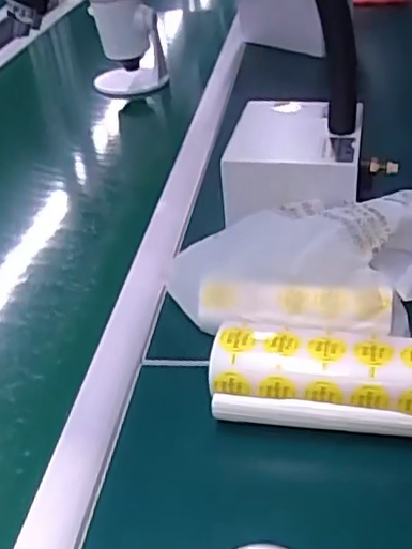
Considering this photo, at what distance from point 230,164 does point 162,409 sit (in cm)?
23.3

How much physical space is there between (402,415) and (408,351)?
4.4 centimetres

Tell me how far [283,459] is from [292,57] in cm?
85.9

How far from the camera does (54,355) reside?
1.883 feet

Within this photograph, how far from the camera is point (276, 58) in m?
1.18

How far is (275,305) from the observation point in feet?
1.79

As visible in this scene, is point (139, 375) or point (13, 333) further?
point (13, 333)

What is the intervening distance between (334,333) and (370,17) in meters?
1.10

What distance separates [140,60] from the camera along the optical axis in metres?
1.10

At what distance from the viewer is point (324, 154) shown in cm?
61.1

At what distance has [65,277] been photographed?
2.187 feet

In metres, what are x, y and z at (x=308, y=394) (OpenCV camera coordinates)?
(0.071, 0.083, 0.451)

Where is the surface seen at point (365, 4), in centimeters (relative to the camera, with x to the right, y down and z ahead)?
(32.5, -54.8, 134.5)

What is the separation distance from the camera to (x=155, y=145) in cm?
116.2

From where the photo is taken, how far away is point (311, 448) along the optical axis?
48.7 centimetres

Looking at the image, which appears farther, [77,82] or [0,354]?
[77,82]

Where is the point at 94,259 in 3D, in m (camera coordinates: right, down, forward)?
(-0.112, -0.015, 0.692)

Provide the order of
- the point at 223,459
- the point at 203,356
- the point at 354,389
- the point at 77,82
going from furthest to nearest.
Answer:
1. the point at 77,82
2. the point at 203,356
3. the point at 223,459
4. the point at 354,389

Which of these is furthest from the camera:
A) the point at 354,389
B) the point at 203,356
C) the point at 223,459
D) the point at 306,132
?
the point at 306,132

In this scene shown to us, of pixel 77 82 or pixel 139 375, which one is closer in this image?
pixel 139 375

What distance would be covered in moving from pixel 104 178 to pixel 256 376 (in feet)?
4.60

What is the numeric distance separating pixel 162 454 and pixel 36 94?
1222 mm

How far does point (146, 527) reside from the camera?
1.506 feet
